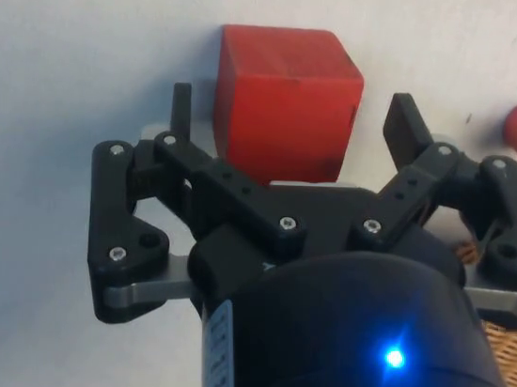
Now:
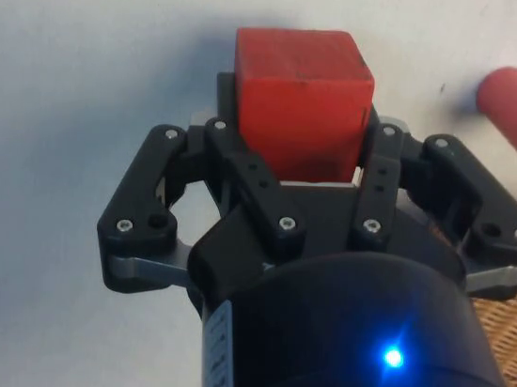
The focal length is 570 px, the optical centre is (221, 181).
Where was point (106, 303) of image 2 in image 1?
[101, 335]
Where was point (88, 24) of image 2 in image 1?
[88, 48]
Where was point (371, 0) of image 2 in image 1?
[398, 26]
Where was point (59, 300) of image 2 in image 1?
[50, 332]
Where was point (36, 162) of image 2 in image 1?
[27, 191]
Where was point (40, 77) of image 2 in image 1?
[34, 103]
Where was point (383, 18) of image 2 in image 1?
[409, 45]
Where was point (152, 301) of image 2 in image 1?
[150, 333]
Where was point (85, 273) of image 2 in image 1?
[78, 305]
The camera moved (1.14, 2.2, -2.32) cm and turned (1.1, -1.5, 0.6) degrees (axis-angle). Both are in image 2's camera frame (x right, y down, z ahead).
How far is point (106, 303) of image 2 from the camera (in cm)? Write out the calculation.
Match in image 1: (101, 335)
Lens distortion: small
Without the rotation = (101, 335) rotated by (-1.1, 1.5, -0.6) degrees = (118, 347)
Shift in y = 347 - 303 = 44 px
Pixels from centre = 347 - 181 = 166 px
Depth = (focal length · move down - pixels from centre · move ahead) / shift = (570 · 2.2 - 166 · (-2.32)) / 44 = (1254 - (-385.12)) / 44 = 1639.12 / 44 = 37.3 cm
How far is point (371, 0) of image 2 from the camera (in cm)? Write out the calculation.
Match in image 1: (398, 26)
Lens distortion: small
Without the rotation = (398, 26) rotated by (-1.1, 1.5, -0.6) degrees = (412, 35)
Shift in x = 412 - 371 = 41 px
Pixels from centre = 412 - 221 = 191 px
Depth = (focal length · move right - pixels from centre · move ahead) / shift = (570 · 1.14 - 191 · (-2.32)) / 41 = (649.8 - (-443.12)) / 41 = 1092.92 / 41 = 26.7 cm
